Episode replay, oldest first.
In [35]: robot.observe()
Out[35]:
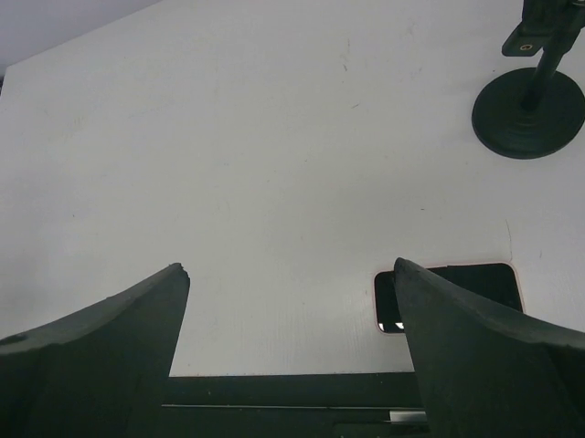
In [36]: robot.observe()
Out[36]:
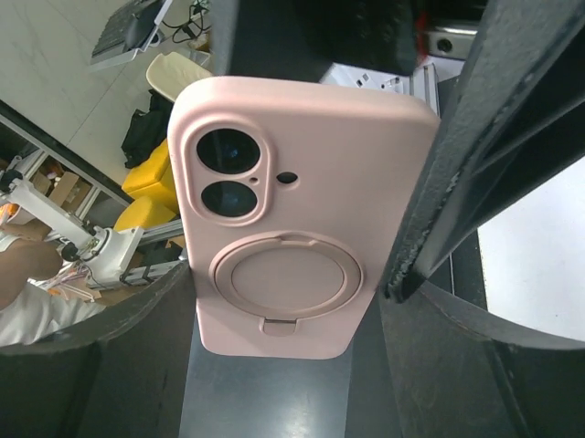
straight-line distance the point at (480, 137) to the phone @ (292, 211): 2.2 inches
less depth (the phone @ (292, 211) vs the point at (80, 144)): the phone @ (292, 211)
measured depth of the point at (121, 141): 101.7 inches
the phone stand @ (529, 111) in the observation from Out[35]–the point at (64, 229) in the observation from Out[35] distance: 28.4 inches
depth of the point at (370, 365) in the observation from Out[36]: 17.4 inches
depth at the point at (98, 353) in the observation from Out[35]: 3.1 inches
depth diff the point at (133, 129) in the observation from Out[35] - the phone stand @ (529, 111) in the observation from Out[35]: 9.1 inches
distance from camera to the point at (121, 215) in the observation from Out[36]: 95.2 inches
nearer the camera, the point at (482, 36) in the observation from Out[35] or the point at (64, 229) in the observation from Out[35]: the point at (482, 36) in the observation from Out[35]
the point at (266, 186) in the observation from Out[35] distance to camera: 19.8 inches
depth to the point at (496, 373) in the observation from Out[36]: 2.5 inches
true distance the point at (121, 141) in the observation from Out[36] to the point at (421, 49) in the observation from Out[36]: 111.3 inches
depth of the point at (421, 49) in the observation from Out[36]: 5.2 inches
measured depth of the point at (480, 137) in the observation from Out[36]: 2.7 inches
